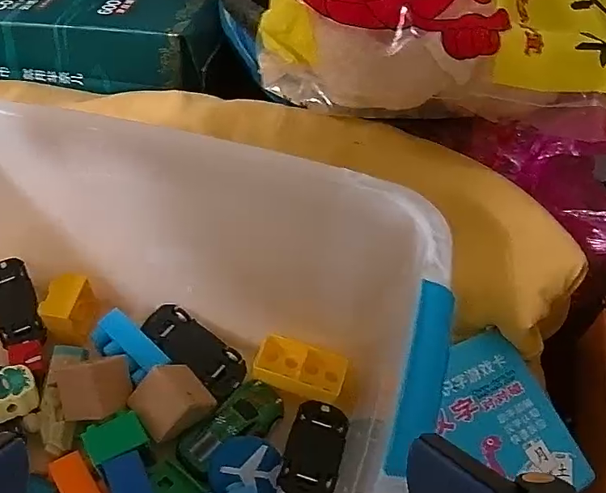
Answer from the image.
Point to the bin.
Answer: x=405, y=243
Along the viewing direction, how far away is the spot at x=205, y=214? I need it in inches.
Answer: 11.2
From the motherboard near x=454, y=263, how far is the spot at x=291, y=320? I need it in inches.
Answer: motherboard not found
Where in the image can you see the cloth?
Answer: x=510, y=210
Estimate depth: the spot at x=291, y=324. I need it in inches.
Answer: 12.7
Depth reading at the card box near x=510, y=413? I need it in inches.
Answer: 10.8
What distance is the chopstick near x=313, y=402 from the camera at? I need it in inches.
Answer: not found
